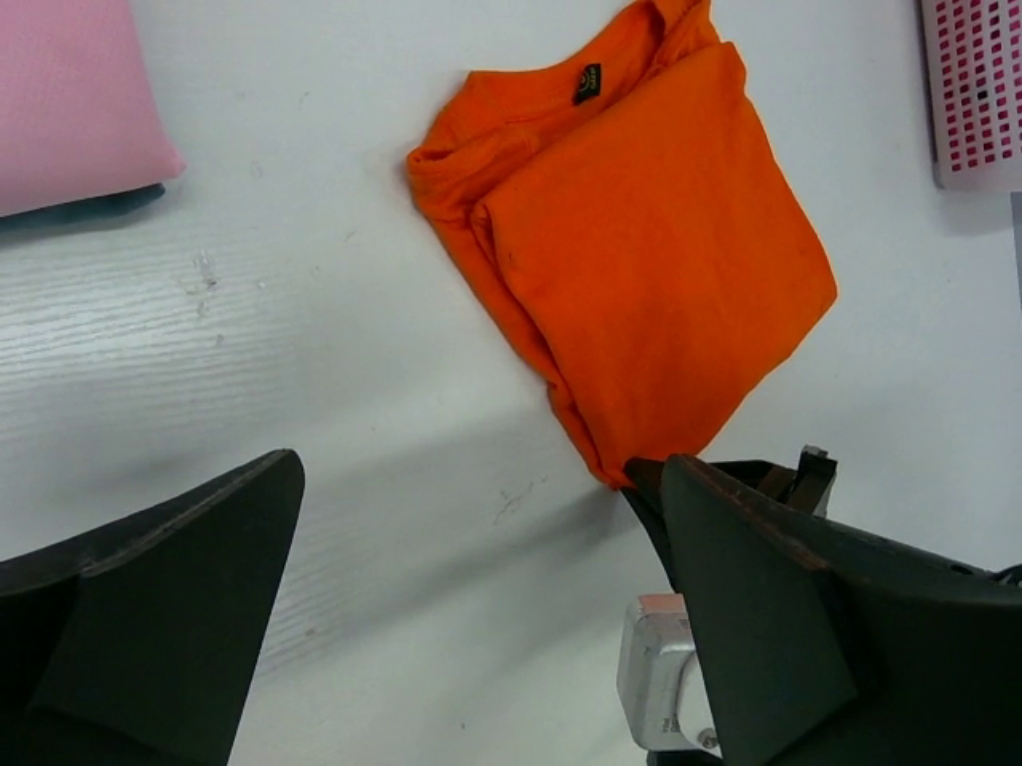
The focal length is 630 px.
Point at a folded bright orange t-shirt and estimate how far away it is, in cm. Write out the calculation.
Pixel: (639, 256)
Opposite edges: (543, 69), (733, 410)
Size in pixels = sqrt((733 - 543)^2 + (410 - 69)^2) = 390 px
Physical size ≈ 22.1 cm
Depth = focal length * physical size / size in pixels = 630 * 22.1 / 390 = 35.7 cm
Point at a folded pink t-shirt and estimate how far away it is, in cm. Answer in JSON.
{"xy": [72, 96], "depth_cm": 16.2}
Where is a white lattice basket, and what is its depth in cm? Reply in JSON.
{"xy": [974, 96], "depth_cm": 51.4}
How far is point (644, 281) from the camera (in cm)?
33.1
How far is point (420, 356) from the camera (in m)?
0.28
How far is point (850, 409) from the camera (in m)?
0.49
